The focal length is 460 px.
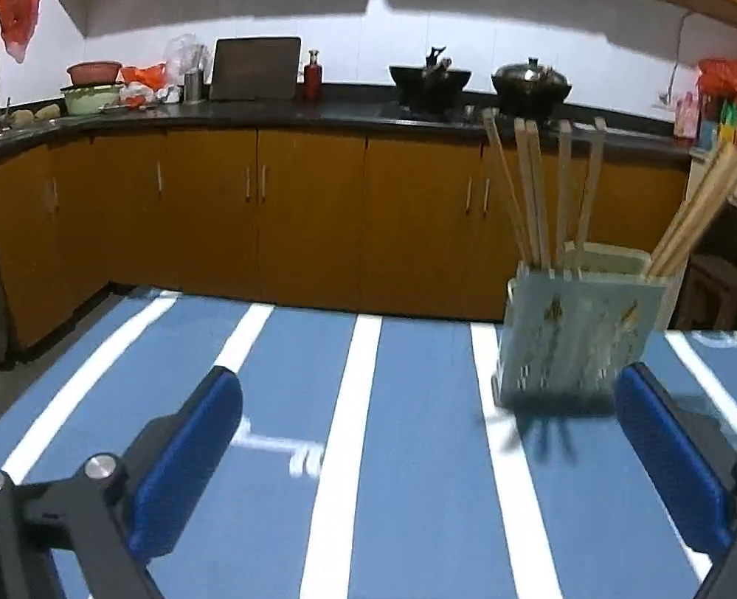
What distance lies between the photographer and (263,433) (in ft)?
1.207

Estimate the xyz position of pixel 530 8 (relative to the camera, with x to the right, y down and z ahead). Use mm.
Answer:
(694, -1287, 1613)

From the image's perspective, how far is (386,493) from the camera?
0.317 meters

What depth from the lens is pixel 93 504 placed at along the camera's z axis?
0.065m

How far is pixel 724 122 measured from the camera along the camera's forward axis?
5.060 ft

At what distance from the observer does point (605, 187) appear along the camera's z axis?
4.592 feet

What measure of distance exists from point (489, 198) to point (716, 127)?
1272 mm

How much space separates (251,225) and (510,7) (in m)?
1.455

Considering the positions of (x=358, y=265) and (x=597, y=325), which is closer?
(x=597, y=325)

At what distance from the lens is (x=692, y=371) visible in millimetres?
435

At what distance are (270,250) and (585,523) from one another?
1.518 m

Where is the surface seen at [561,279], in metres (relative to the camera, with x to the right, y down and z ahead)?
(0.149, -0.014, 0.328)

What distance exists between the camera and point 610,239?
148.1 cm

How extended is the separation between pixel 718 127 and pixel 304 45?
1.997 m

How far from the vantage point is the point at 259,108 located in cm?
161.7

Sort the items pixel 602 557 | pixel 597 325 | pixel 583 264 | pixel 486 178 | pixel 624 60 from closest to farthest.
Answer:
pixel 602 557
pixel 597 325
pixel 583 264
pixel 486 178
pixel 624 60

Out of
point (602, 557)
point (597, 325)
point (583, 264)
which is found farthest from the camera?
point (583, 264)

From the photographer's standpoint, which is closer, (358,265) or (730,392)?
(730,392)

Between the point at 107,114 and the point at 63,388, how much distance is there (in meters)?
1.744

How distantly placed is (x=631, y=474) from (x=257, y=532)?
0.295 metres

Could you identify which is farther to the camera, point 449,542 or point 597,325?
point 597,325

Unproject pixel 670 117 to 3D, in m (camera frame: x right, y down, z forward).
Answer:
(1.469, -0.867, 1.722)

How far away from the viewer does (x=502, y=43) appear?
67.12 inches
